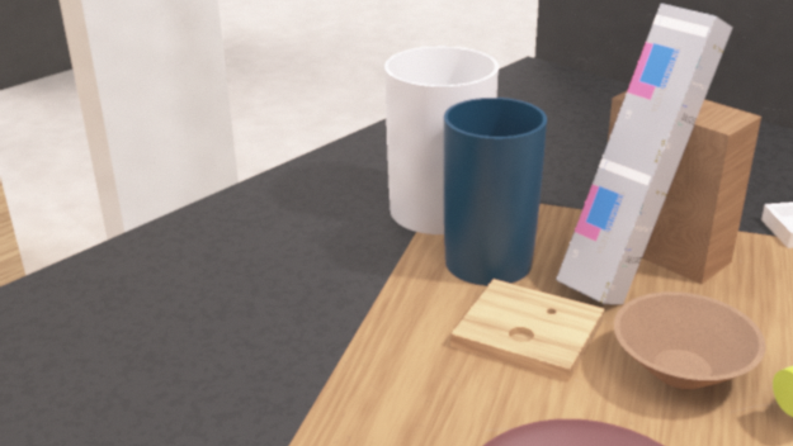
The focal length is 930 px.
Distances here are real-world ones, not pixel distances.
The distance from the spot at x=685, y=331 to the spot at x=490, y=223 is 15.9 centimetres.
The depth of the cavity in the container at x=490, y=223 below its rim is 12.4 centimetres.
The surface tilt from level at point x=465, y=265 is 87°.
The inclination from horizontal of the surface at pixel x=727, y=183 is 90°.
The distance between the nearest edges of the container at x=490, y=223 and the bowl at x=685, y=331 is 10.0 centimetres.
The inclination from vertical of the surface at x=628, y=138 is 27°.
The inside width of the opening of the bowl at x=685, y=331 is 8.9 centimetres.
